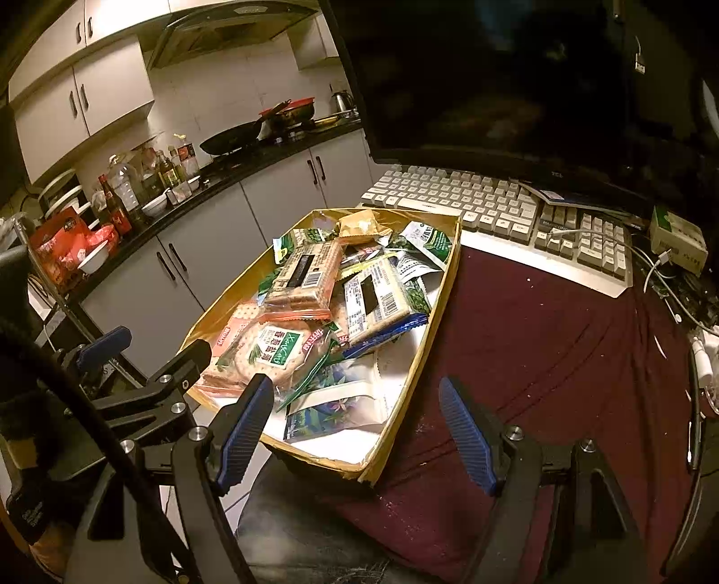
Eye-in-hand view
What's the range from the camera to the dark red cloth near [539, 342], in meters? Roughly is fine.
I'd estimate 0.21 meters.
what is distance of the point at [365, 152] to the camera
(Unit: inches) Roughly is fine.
Depth: 53 inches.
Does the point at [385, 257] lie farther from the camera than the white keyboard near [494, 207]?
No.
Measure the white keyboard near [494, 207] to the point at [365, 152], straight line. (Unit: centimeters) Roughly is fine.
roughly 124 centimeters
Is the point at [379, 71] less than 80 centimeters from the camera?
Yes.
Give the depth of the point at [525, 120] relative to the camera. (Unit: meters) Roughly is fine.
Around 0.28 meters.
